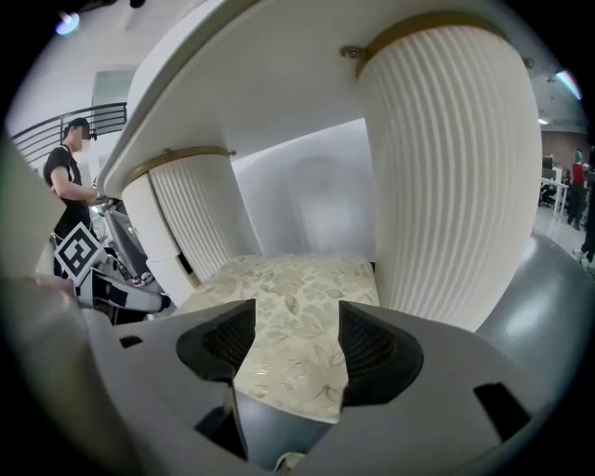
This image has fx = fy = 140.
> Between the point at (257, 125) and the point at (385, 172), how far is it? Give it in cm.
~34.4 centimeters
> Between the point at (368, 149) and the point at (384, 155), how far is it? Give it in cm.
~41.3 centimeters
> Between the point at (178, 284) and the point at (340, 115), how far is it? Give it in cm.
~69.3 centimeters
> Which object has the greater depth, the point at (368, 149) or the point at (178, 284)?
the point at (368, 149)
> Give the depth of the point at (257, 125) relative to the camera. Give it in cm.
~31.5 centimeters
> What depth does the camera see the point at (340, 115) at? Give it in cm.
~33.8 centimeters
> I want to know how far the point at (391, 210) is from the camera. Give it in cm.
~17.7 centimeters
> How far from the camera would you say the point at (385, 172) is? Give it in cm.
~16.6 centimeters
